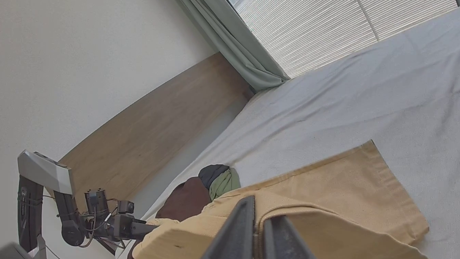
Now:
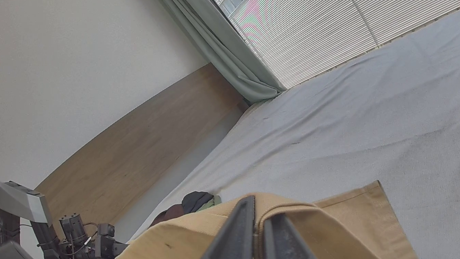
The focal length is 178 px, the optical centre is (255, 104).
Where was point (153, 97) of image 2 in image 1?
[166, 83]
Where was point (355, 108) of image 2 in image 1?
[354, 91]
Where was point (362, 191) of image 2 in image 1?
[359, 148]
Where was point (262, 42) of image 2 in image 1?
[268, 33]
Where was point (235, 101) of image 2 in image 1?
[241, 89]
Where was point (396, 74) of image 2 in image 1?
[389, 64]
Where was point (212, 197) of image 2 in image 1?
[228, 168]
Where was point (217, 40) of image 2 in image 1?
[226, 31]
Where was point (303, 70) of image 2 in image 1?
[307, 61]
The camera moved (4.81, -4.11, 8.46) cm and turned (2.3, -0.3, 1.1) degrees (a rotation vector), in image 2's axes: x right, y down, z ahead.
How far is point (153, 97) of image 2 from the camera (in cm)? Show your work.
In image 1: (166, 83)
Lens distortion: too large to triangulate
Estimated depth ≈ 100.6 cm
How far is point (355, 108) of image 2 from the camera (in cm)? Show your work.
In image 1: (354, 91)
Lens distortion: too large to triangulate
Estimated depth ≈ 49.2 cm
